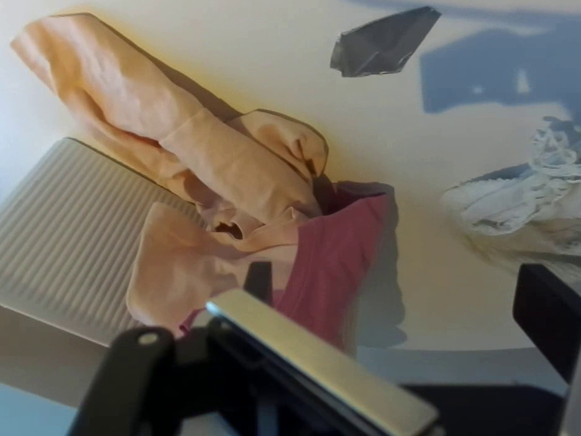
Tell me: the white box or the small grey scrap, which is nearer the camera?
small grey scrap

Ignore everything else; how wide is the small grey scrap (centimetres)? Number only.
3.7

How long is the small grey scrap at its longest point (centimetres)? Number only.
6.6

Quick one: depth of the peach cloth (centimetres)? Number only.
32.8

